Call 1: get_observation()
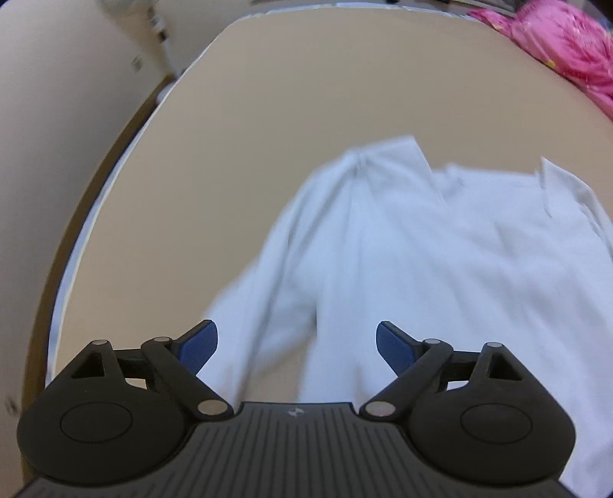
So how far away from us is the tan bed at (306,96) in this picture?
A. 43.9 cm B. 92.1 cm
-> A
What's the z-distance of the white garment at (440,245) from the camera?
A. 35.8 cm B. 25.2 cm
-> B
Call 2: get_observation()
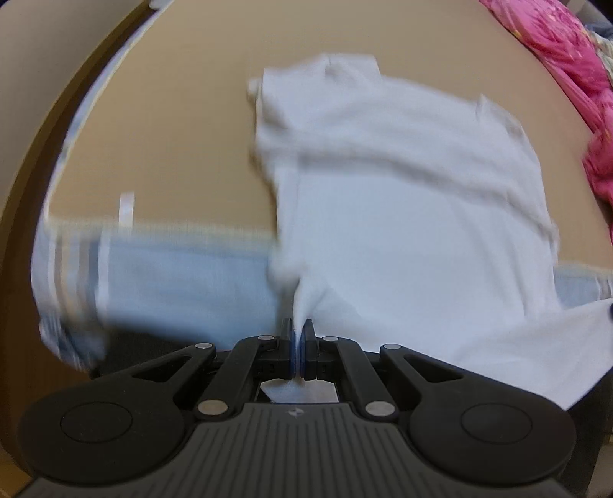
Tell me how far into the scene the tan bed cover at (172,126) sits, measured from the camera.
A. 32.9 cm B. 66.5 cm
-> A
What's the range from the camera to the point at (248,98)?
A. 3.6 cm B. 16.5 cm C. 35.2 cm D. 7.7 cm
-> C
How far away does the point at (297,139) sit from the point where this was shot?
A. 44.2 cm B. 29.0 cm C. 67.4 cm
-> B
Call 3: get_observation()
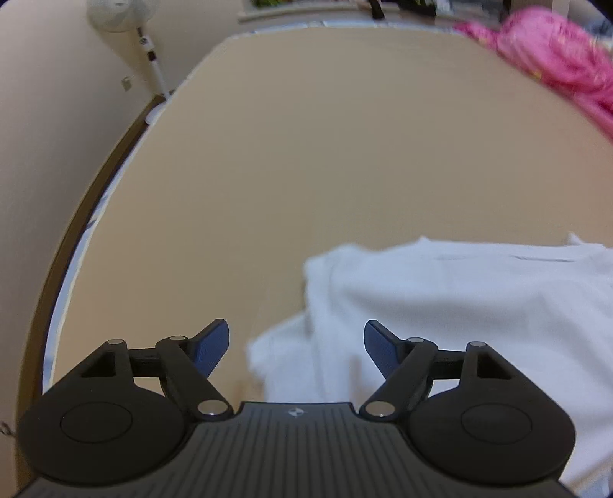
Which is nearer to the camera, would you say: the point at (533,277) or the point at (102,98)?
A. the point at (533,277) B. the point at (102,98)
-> A
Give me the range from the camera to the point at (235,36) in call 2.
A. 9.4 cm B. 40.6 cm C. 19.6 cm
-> B
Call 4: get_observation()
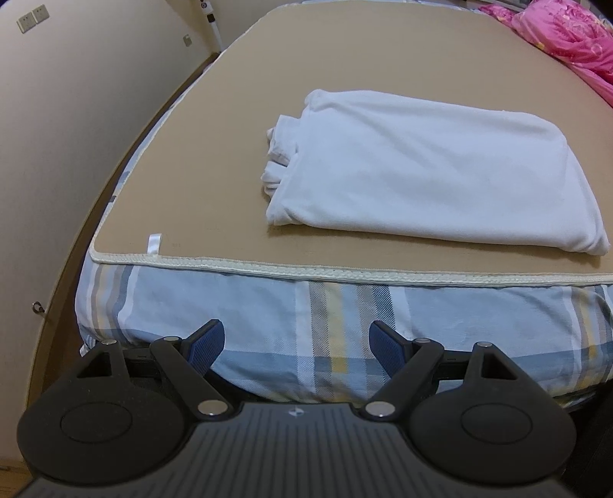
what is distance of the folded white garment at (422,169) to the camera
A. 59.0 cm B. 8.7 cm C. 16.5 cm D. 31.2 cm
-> D
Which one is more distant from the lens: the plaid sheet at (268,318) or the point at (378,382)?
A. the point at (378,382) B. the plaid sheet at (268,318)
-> B
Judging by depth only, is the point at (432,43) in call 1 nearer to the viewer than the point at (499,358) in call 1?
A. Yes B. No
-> B
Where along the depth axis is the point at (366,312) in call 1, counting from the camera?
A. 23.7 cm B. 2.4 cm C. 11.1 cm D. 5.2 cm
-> A
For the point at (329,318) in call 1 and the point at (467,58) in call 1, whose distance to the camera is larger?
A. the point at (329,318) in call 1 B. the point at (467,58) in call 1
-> B
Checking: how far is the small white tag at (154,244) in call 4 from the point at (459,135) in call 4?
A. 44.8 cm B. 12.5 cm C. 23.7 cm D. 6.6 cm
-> A
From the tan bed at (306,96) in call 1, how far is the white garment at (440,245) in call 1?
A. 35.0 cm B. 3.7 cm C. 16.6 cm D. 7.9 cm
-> A
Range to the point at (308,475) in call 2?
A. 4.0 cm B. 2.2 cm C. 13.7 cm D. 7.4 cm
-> A
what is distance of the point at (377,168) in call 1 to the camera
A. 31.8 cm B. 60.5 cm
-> A
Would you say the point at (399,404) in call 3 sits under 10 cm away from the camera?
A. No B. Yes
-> B
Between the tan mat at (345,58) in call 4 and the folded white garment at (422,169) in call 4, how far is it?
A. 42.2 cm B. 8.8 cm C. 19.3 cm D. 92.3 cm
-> A
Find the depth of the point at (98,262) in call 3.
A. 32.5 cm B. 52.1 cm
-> A
